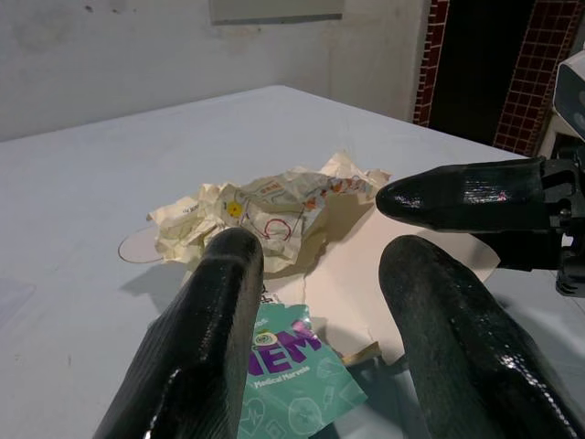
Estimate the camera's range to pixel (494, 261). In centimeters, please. ~17.0 centimeters
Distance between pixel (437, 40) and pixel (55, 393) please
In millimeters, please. ~1060 millimeters
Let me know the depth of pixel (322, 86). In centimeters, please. ~87.5 centimeters
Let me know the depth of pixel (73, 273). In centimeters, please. ~26.5 centimeters
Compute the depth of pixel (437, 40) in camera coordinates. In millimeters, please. ~953 millimeters
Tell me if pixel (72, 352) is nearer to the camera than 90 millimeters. no
